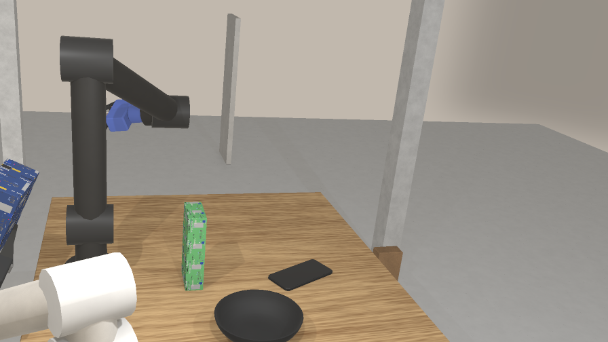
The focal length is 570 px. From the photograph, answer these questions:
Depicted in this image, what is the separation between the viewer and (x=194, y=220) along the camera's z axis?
1219 millimetres

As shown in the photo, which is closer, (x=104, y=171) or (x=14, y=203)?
(x=14, y=203)

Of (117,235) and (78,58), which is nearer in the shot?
(78,58)

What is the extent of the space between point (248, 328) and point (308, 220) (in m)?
0.58

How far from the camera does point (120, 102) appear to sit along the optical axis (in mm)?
1559

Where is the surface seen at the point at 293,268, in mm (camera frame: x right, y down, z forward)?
(-26, 238, 1404)

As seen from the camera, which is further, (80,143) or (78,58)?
(80,143)

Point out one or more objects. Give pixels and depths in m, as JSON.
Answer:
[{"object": "phone", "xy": [300, 275], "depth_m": 1.376}, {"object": "box", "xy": [193, 245], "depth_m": 1.239}, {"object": "bowl", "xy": [258, 316], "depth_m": 1.199}]

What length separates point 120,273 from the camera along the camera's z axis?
0.73 meters

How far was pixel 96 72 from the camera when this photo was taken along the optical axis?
109.5cm

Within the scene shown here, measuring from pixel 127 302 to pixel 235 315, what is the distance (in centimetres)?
47.4

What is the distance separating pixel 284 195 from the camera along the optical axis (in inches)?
73.57

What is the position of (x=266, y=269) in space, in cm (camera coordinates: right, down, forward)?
(-9.2, 24.1, 140.0)

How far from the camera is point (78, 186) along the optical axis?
1.18 meters

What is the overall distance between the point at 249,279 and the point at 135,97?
49.2 cm

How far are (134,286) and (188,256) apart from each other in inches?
20.09

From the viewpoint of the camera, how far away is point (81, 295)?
695 millimetres

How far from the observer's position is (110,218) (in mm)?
1220
